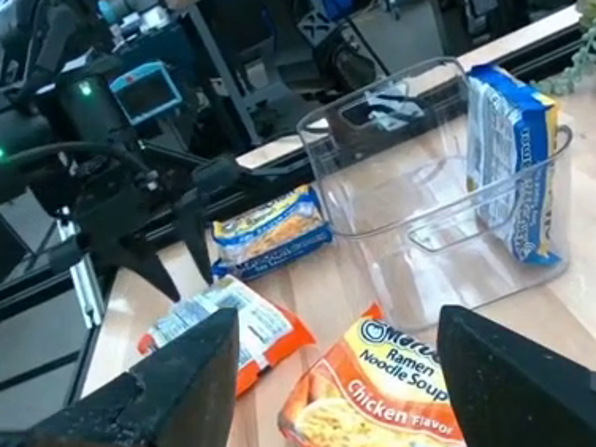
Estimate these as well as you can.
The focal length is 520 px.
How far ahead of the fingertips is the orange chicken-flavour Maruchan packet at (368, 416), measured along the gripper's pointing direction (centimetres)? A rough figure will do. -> 15 centimetres.
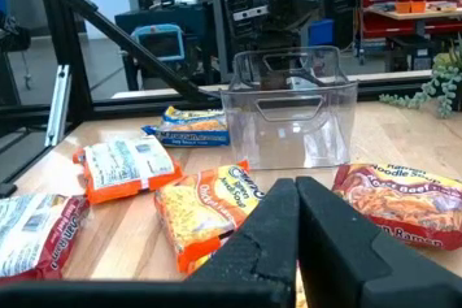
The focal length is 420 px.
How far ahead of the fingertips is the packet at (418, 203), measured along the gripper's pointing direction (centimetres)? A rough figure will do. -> 22 centimetres.
